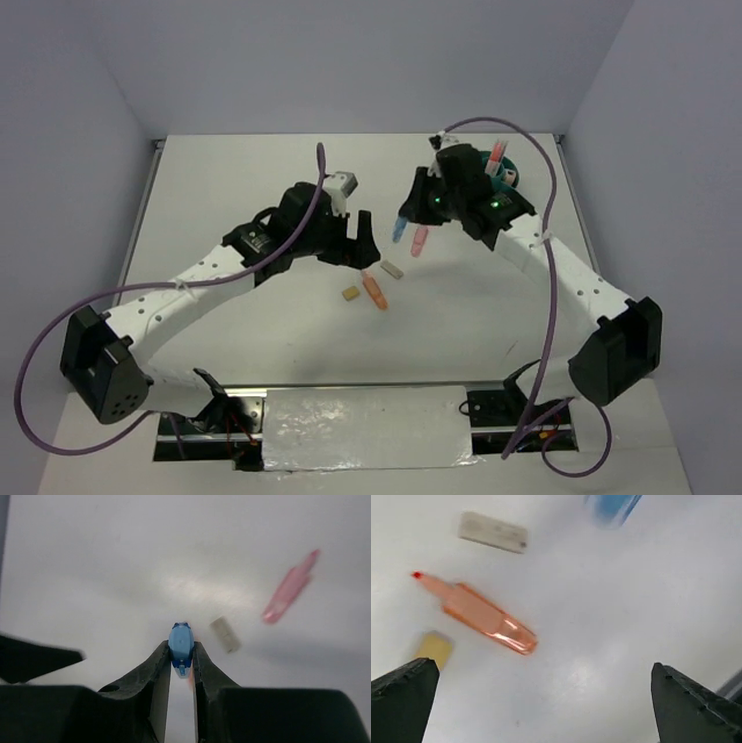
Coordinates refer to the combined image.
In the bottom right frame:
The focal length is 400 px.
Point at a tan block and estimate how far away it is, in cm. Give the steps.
Location: (434, 648)
Edges: (420, 642), (449, 657)
Apparent size = sqrt((449 - 420)**2 + (657 - 642)**2) = 33 px
Real size ~ 2.4 cm
Depth = focal length * real size / apparent size = 400 * 2.4 / 33 = 29.1 cm
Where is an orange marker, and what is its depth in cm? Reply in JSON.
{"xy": [476, 614], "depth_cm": 31.7}
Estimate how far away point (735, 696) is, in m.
0.443
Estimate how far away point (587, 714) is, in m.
0.374
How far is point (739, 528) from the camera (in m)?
0.447
